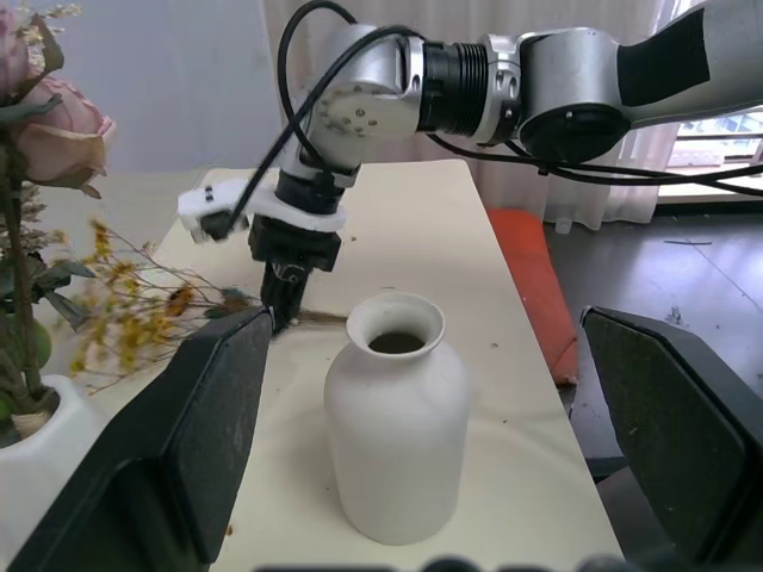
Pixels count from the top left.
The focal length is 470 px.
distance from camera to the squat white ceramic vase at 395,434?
Maybe 21.8 centimeters.
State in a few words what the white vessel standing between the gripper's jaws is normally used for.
Holding flowers
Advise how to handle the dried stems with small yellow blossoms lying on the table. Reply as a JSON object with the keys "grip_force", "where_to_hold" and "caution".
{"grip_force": "light", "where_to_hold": "the bundled stems, away from the blossoms", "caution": "move slowly, as the thin branches and blossoms may break off"}
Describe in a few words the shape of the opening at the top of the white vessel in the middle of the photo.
Round, with a flared rim
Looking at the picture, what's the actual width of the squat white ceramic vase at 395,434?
Something like 7.0 centimeters.
